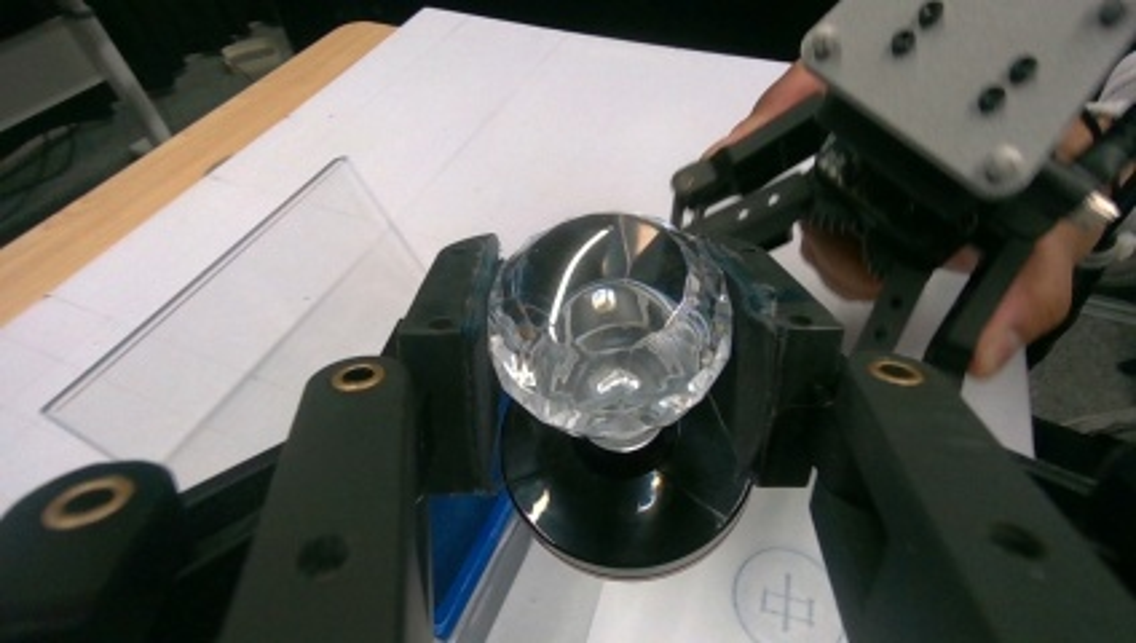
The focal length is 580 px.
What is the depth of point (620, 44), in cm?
49.3
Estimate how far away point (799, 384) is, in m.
0.083
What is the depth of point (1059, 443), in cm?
33.9
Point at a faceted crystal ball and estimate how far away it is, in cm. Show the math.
Pixel: (609, 301)
Opposite edges: (497, 277), (718, 372)
Size in pixels = sqrt((718 - 497)^2 + (372 - 277)^2) = 241 px
Real size ≈ 3.9 cm
Depth = focal length * real size / size in pixels = 580 * 3.9 / 241 = 9.4 cm
